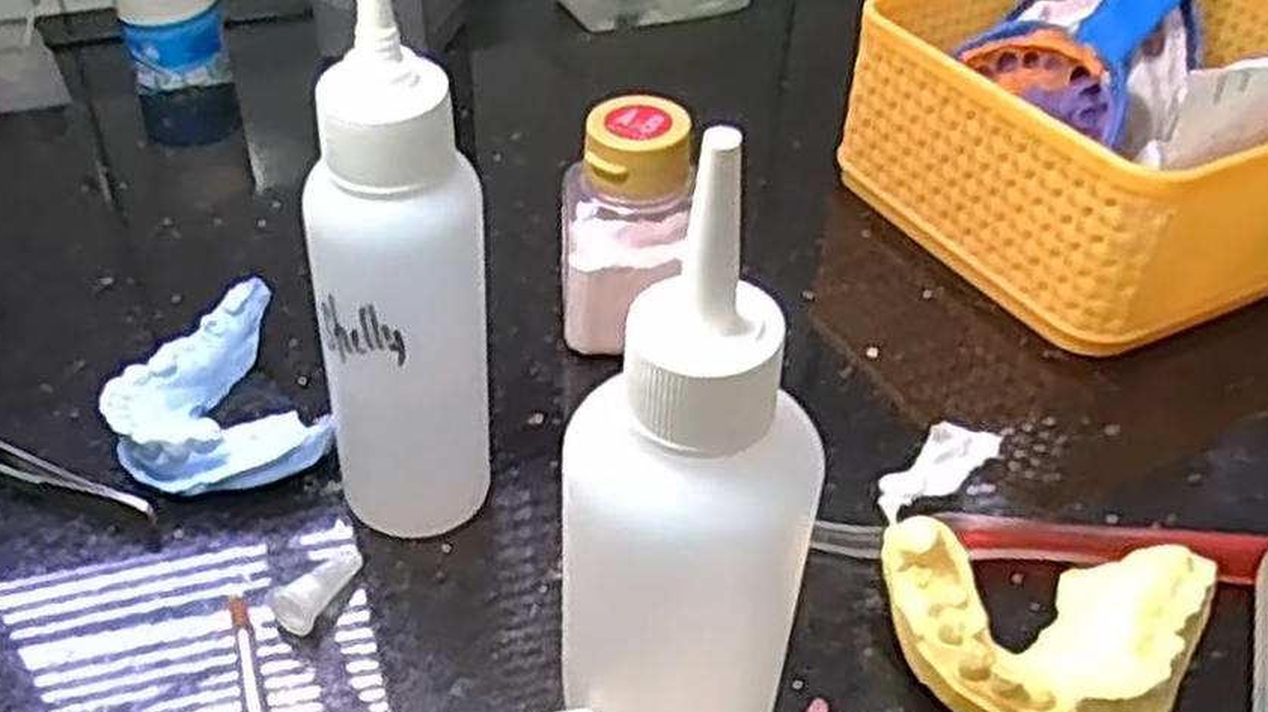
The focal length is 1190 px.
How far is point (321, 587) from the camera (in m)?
0.29
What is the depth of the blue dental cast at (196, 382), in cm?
34.2
